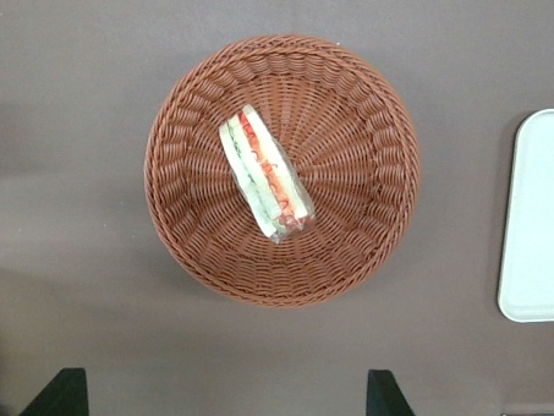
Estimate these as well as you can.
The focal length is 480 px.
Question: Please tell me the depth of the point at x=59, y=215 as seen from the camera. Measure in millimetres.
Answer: ~566mm

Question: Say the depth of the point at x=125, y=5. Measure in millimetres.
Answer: ~513mm

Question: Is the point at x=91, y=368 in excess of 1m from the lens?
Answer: no

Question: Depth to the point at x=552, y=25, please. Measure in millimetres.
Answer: ~531mm

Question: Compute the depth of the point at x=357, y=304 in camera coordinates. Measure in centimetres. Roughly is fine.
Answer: ~60cm

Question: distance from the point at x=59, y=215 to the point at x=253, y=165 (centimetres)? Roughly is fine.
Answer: ~26cm

